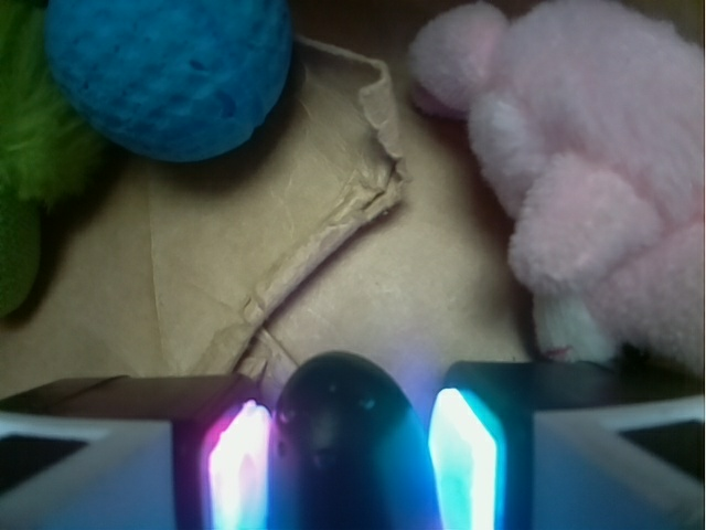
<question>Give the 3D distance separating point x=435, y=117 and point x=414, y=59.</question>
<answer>About 1.2 cm.</answer>
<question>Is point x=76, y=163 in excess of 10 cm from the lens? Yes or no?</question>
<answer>No.</answer>
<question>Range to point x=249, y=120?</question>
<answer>About 5.8 cm.</answer>
